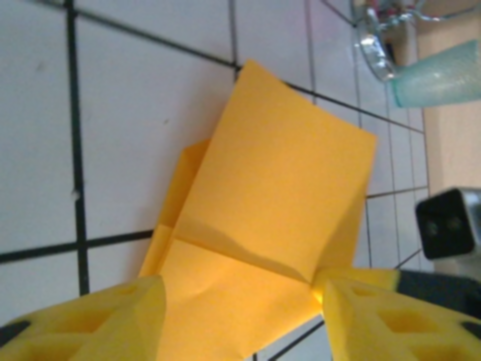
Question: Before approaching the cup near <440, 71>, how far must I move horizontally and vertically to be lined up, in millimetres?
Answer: Just 257 mm to the right and 31 mm up.

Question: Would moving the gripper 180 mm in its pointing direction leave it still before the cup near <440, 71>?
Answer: Yes

